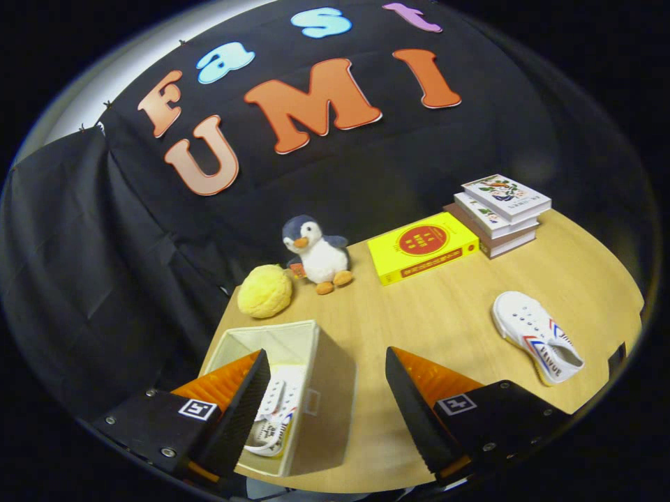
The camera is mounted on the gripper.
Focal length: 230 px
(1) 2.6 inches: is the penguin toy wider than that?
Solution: yes
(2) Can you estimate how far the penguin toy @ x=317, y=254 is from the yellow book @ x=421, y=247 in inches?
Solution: 10.3
